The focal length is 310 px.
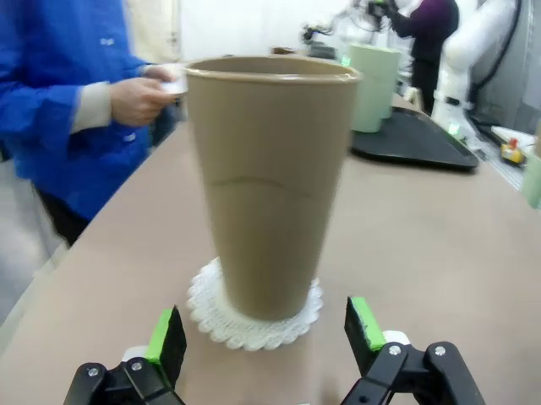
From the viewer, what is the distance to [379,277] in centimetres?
24.0

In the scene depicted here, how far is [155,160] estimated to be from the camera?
1.345 feet

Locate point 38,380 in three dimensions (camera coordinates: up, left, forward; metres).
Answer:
(-0.118, 0.155, 0.138)

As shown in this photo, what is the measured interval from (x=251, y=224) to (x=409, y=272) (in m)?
0.173

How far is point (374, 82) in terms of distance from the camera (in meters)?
0.482

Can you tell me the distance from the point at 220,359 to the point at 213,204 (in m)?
0.101

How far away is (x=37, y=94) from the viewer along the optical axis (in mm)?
366

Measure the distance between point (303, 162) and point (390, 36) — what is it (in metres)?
2.604

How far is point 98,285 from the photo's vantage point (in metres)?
0.217

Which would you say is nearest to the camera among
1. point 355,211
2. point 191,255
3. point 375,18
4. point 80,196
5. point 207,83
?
point 207,83

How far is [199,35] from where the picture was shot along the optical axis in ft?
8.379

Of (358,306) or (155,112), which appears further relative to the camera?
(155,112)

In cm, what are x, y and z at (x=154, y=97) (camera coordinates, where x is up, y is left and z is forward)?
(18.7, 19.7, 48.0)

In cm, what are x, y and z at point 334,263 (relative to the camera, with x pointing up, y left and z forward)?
(-4.9, -5.6, 25.4)

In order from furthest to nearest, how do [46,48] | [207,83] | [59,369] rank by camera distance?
1. [46,48]
2. [59,369]
3. [207,83]

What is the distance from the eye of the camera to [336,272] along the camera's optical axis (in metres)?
0.245

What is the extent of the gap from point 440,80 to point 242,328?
105.7 cm

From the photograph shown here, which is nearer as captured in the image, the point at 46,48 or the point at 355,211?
the point at 355,211

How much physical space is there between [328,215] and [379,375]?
0.096 m

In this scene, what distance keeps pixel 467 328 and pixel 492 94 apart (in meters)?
4.137

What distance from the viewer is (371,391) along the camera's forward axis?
0.072m

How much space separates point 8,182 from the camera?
1.254 meters

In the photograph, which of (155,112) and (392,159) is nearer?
(392,159)
